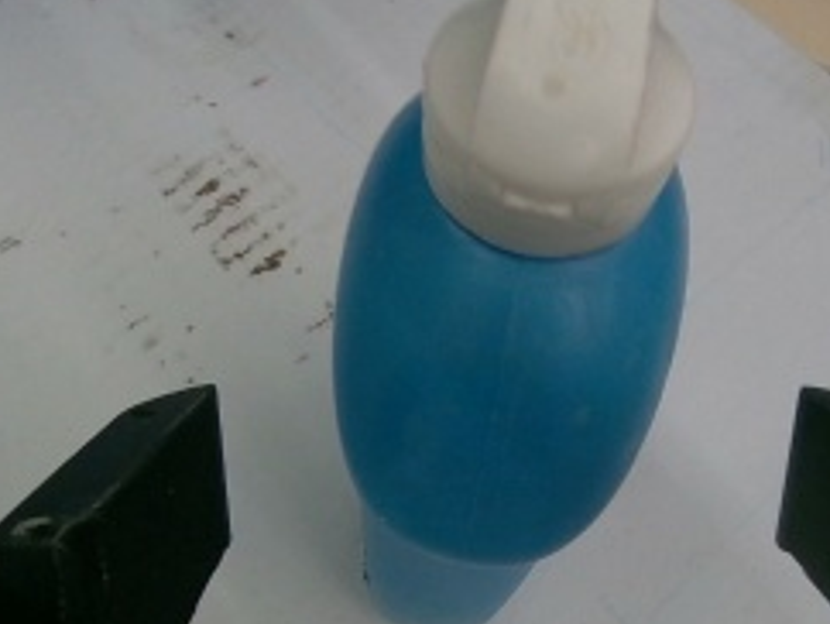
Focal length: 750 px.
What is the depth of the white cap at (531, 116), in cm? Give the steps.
Real size ≈ 3.1 cm
Endpoints: (427, 116), (691, 116)
Apparent size = 691 - 427 = 264 px
Depth = focal length · real size / apparent size = 750 · 3.1 / 264 = 8.8 cm
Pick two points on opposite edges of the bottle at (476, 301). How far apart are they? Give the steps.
Real size ≈ 5.0 cm
Endpoints: (336, 296), (682, 310)
Apparent size = √((682 - 336)² + (310 - 296)²) = 346 px
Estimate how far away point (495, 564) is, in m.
0.114
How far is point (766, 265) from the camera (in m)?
0.304
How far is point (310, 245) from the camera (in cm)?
29.8
